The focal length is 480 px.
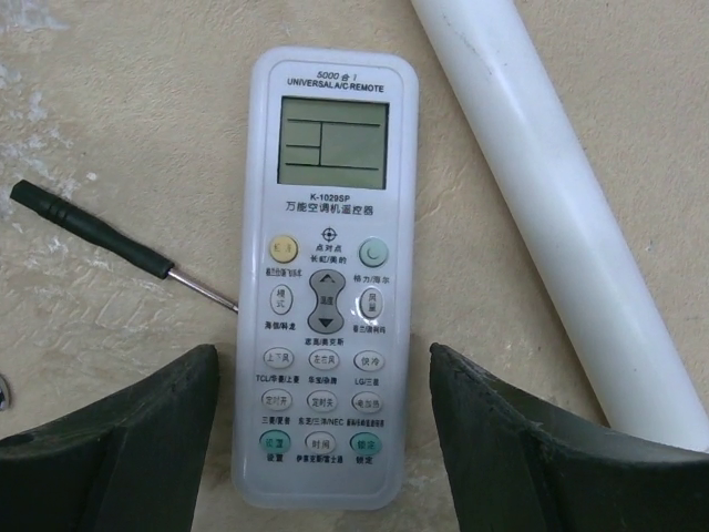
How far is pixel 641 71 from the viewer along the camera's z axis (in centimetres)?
17.1

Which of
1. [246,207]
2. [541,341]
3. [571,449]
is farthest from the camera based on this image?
[541,341]

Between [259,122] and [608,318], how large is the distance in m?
0.114

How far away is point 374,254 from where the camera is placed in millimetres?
134

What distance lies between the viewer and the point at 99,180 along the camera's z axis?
0.148m

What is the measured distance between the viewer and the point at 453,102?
6.37 inches

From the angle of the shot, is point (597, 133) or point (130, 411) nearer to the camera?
point (130, 411)

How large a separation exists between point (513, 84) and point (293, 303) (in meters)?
0.087

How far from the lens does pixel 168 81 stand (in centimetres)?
15.2

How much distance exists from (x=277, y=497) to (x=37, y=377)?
8.4 centimetres

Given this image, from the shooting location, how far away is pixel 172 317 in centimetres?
14.9

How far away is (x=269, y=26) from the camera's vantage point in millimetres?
156

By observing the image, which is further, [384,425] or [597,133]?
[597,133]

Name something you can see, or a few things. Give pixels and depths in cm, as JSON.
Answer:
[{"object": "white remote control", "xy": [328, 222], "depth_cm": 13.5}, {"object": "white pipe", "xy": [561, 222], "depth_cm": 14.0}]

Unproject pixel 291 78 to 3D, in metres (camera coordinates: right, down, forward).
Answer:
(-0.018, -0.053, 0.135)

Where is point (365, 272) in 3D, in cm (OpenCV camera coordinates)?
(0.3, 0.2, 13.5)

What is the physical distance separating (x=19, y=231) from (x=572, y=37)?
19.3 centimetres

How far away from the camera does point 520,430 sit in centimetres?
8.2
